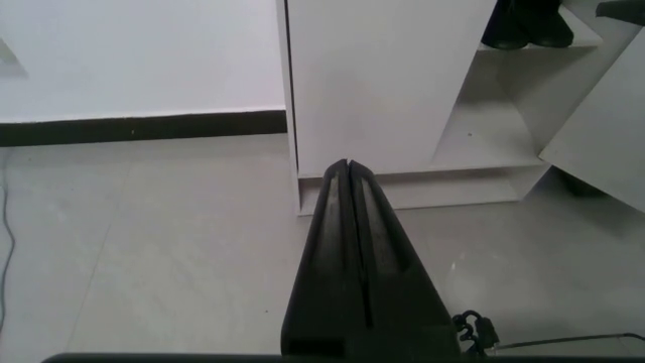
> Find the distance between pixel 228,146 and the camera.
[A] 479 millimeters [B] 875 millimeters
B
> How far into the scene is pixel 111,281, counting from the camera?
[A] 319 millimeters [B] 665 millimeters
B
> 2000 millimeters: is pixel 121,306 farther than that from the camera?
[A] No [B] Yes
A
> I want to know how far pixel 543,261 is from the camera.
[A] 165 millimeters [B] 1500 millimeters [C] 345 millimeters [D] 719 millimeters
D
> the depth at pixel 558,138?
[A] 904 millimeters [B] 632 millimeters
B
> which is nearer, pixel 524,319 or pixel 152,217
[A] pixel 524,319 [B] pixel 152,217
A
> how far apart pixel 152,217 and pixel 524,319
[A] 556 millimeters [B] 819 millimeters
B
